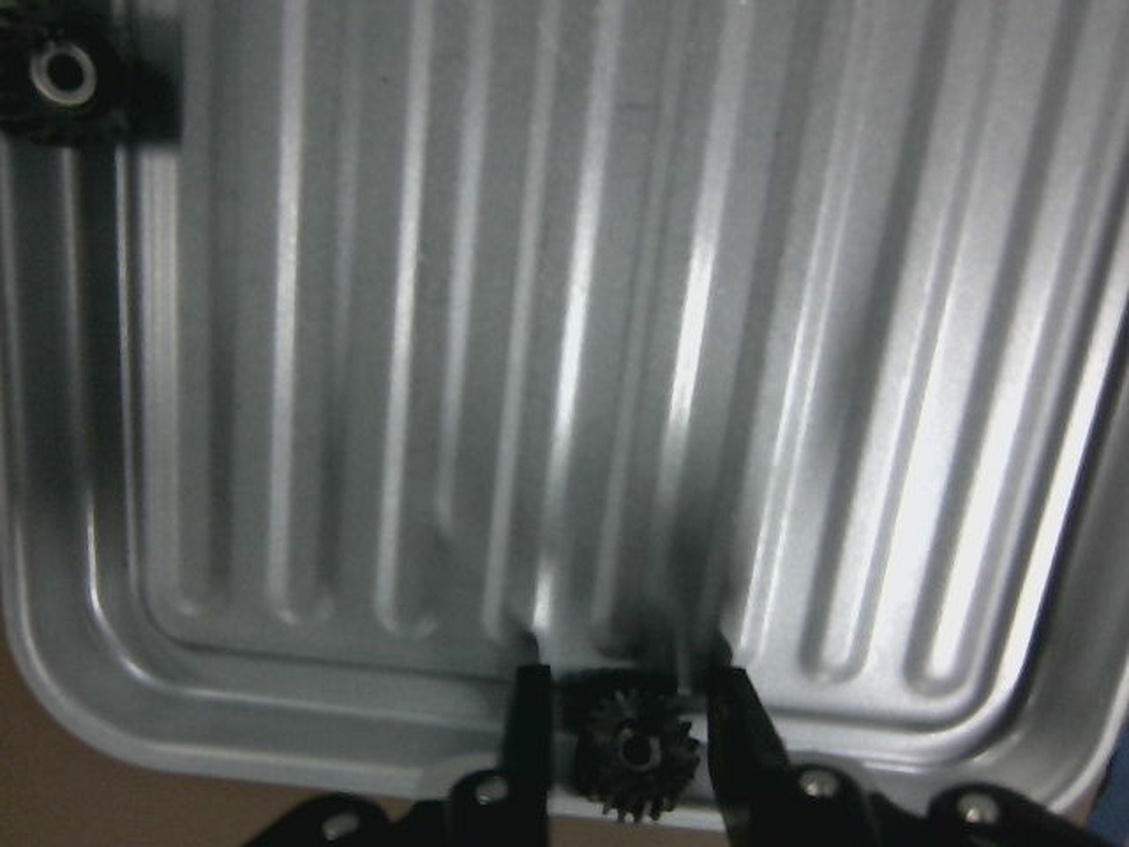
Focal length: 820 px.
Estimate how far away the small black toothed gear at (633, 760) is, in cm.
14.2
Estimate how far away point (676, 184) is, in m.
0.14
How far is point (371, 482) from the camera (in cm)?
15.1
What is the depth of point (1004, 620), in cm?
15.5
